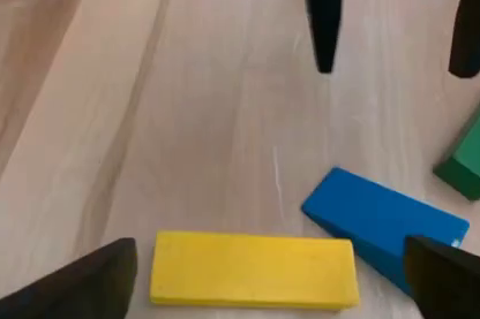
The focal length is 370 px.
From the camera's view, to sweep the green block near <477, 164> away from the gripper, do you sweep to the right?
yes

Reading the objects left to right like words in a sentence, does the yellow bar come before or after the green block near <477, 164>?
before

